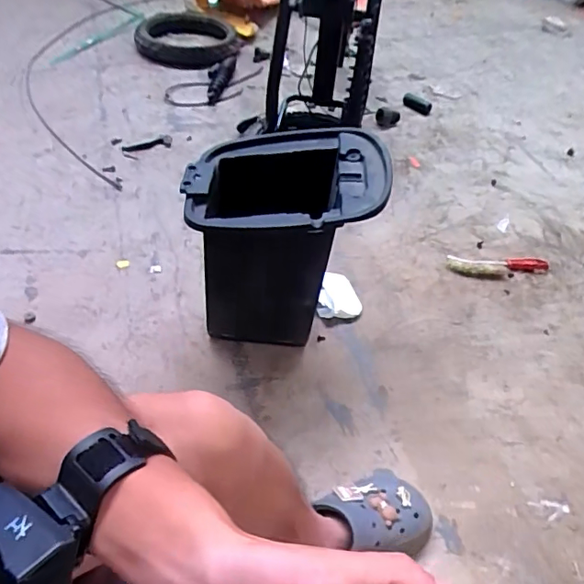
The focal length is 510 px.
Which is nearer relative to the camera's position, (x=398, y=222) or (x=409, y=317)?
(x=409, y=317)

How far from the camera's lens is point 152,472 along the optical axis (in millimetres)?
287

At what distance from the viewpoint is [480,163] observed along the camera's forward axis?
1381mm

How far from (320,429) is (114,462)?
1.935ft

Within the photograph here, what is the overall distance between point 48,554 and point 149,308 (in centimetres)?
74.7

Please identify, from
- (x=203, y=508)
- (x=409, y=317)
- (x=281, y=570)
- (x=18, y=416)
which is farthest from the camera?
(x=409, y=317)

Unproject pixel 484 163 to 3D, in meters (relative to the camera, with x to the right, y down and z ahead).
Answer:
(0.519, -0.345, 1.384)

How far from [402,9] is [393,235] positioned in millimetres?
1087

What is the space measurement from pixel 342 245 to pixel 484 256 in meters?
0.326

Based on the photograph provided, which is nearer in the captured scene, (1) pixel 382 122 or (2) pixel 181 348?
(2) pixel 181 348

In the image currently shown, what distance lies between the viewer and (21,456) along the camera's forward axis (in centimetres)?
30.2

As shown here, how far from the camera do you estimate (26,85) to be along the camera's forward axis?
151.2 centimetres

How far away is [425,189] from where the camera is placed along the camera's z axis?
4.160 ft

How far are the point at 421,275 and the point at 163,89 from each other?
0.905 m

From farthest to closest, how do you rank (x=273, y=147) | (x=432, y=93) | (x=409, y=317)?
(x=432, y=93) > (x=409, y=317) > (x=273, y=147)

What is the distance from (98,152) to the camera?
1.221 metres

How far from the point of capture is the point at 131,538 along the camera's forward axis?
26.7 cm

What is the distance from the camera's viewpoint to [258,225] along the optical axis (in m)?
0.692

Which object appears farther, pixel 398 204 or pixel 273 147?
pixel 398 204

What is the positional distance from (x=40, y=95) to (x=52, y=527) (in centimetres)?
151.8

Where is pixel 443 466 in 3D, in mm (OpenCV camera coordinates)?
(241, 278, 820)

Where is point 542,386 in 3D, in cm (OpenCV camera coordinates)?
(45.4, 17.1, 93.1)

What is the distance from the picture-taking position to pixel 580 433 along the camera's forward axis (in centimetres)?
87.2
